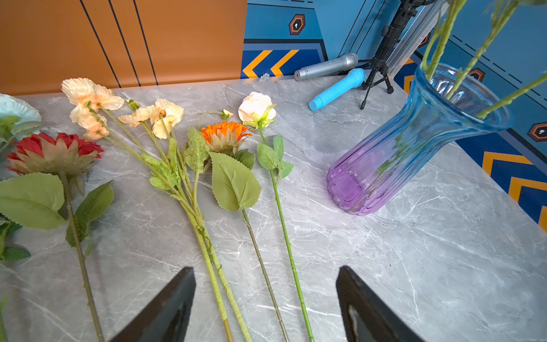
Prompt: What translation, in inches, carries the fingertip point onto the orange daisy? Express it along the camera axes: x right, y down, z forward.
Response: -2.6, -3.8, 8.1

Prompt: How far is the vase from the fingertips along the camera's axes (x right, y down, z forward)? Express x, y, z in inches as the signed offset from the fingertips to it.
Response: 6.2, -1.8, 7.4

